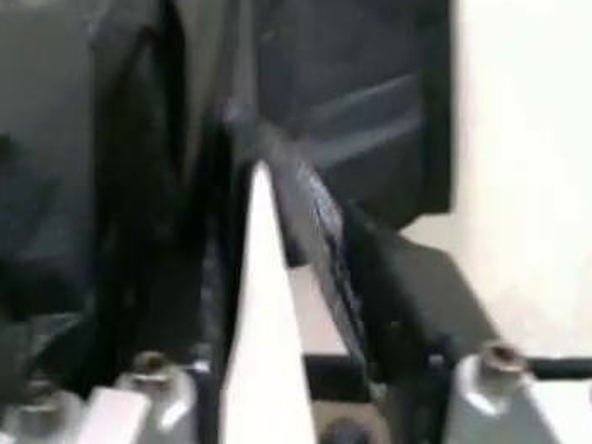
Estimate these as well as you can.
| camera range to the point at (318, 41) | 403 mm |
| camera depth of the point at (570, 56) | 439 mm |
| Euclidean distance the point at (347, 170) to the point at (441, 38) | 99 mm |
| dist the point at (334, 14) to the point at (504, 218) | 216 mm |
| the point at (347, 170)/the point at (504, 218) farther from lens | the point at (504, 218) |
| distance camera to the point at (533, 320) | 555 mm |
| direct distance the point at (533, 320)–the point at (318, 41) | 305 mm |
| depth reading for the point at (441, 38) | 422 mm |
